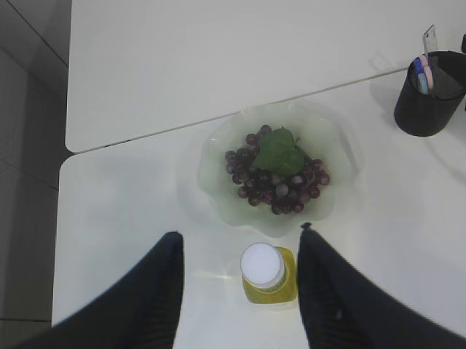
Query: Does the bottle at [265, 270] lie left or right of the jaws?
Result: Right
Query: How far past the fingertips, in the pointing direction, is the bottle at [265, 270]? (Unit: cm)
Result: 17.3 centimetres
